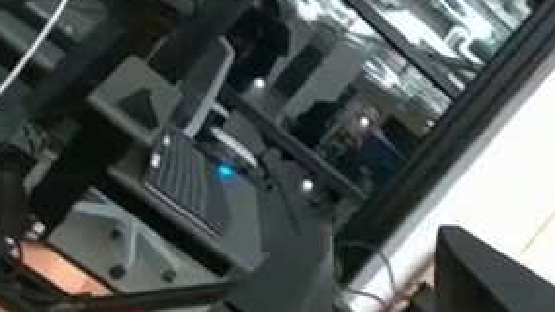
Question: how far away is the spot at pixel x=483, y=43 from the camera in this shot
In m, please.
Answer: About 3.545 metres

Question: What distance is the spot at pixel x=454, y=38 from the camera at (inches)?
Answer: About 140.1 inches

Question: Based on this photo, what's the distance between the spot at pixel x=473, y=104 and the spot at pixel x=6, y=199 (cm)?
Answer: About 54.0 centimetres

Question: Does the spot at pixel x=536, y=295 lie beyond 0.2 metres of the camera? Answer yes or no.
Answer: No

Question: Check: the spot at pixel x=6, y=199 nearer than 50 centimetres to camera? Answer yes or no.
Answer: No

